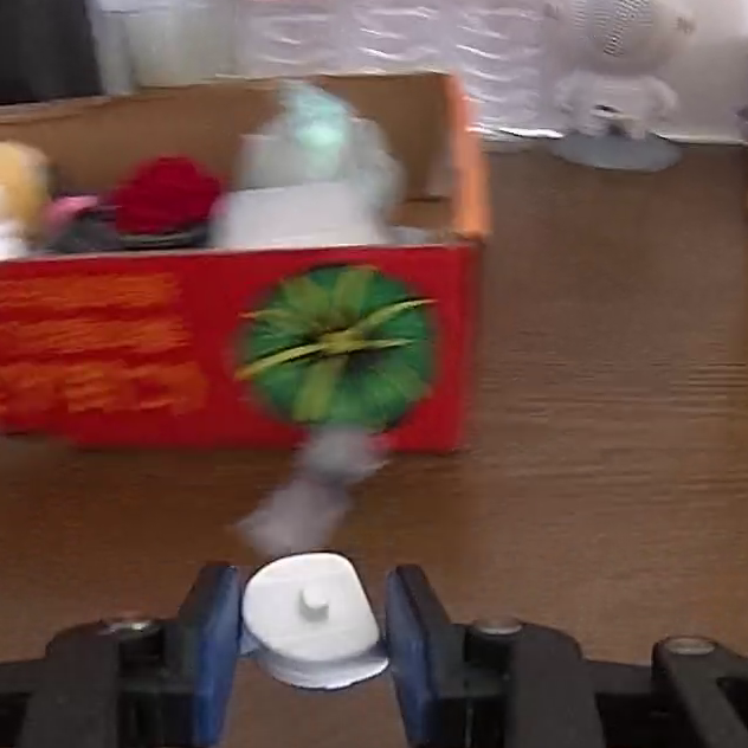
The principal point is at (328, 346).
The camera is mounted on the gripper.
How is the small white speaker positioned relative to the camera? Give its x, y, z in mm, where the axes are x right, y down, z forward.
(182, -182, 479)
